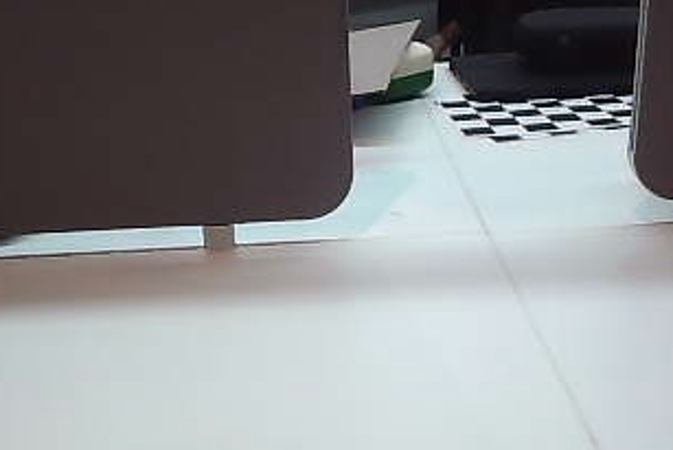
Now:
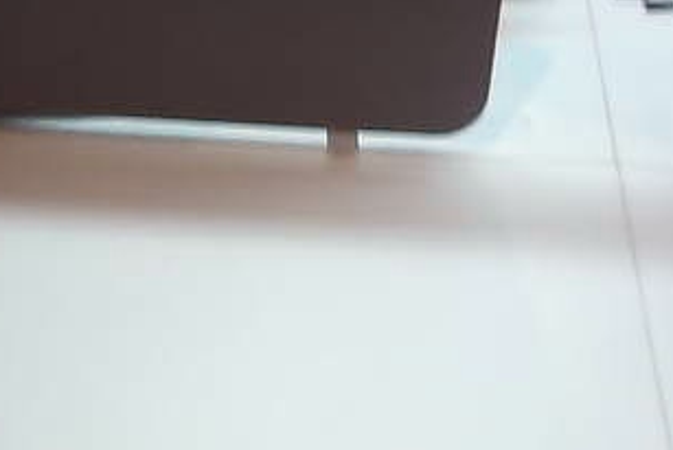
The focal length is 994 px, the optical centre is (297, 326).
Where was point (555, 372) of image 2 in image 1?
[452, 371]
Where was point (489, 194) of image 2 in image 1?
[368, 261]
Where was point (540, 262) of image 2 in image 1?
[424, 300]
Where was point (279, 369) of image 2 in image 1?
[160, 400]
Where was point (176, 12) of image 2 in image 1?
[39, 111]
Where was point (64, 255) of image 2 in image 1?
out of view
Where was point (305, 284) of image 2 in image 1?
[186, 337]
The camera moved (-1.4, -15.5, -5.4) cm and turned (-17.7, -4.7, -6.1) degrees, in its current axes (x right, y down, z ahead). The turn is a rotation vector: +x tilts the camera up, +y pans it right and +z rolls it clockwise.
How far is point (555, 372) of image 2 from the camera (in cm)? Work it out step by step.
Match in image 1: (452, 371)
Lens distortion: small
Corrected for the turn = (452, 371) rotated by (17.7, 4.7, 6.1) degrees = (555, 78)
Shift in y = 78 − 372 = -294 px
Pixels from centre = 78 − 326 = -248 px
Depth = (focal length × move down − pixels from centre × move ahead) / shift = (994 × (-15.5) − (-248) × (-5.4)) / (-294) = (-15407 − 1339.2) / (-294) = -16746.2 / (-294) = 57.0 cm
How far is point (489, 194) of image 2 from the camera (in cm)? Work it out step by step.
Match in image 1: (368, 261)
Lens distortion: small
Corrected for the turn = (368, 261) rotated by (17.7, 4.7, 6.1) degrees = (484, -53)
Shift in y = -53 − 194 = -247 px
Pixels from centre = -53 − 326 = -379 px
Depth = (focal length × move down − pixels from centre × move ahead) / shift = (994 × (-15.5) − (-379) × (-5.4)) / (-247) = (-15407 − 2046.6) / (-247) = -17453.6 / (-247) = 70.7 cm
